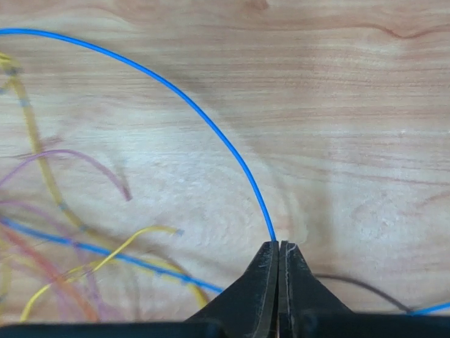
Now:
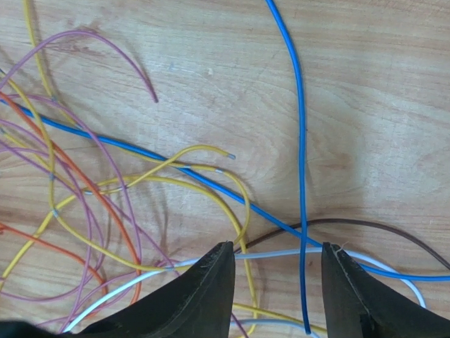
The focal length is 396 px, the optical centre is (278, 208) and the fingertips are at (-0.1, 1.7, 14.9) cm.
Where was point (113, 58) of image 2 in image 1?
[74, 160]
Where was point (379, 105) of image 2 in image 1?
[308, 169]
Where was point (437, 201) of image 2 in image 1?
[378, 246]
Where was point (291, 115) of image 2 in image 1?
[232, 188]
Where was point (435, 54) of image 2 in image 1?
[347, 119]
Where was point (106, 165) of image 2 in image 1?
[75, 253]
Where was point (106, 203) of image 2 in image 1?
[74, 287]
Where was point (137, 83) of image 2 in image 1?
[98, 178]
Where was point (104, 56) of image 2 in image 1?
[67, 159]
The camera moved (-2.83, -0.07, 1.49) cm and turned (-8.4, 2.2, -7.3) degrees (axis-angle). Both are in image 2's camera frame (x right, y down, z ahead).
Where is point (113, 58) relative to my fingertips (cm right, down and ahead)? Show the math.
Same point in image 1: (74, 160)
Lens distortion: small
Corrected for the turn = (74, 160) rotated by (8.4, -2.2, 7.3) degrees = (59, 70)
Shift in x = 59 - 113 = -54 px
Pixels from centre = 59 - 278 = -219 px
Depth = (focal length * move right - pixels from centre * move ahead) / shift = (396 * (-2.83) - (-219) * 1.49) / (-54) = (-1120.68 - (-326.31)) / (-54) = -794.37 / (-54) = 14.7 cm
Right of the camera = (x - centre x) * depth / focal length = (113 - 278) * 14.7 / 396 = -6.1 cm
Down from the camera = (y - centre y) * depth / focal length = (58 - 208) * 14.7 / 396 = -5.6 cm
Offset = (right, down, depth) - fingertips = (-6.1, -5.6, 14.7) - (-0.1, 1.7, 14.9) = (-6.0, -7.3, -0.2) cm
Is that point where the fingertips would close? no
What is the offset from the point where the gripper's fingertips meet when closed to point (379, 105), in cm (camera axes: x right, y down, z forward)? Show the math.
Same point in image 1: (308, 169)
Lens distortion: small
Corrected for the turn = (308, 169) rotated by (8.4, -2.2, 7.3) degrees = (302, 113)
Shift in x = 302 - 379 = -77 px
Pixels from centre = 302 - 278 = 24 px
Depth = (focal length * move right - pixels from centre * move ahead) / shift = (396 * (-2.83) - 24 * 1.49) / (-77) = (-1120.68 - 35.76) / (-77) = -1156.44 / (-77) = 15.0 cm
Right of the camera = (x - centre x) * depth / focal length = (379 - 278) * 15.0 / 396 = 3.8 cm
Down from the camera = (y - centre y) * depth / focal length = (105 - 208) * 15.0 / 396 = -3.9 cm
Offset = (right, down, depth) - fingertips = (3.8, -3.9, 15.0) - (-0.1, 1.7, 14.9) = (3.9, -5.6, 0.1) cm
Is that point where the fingertips would close? no
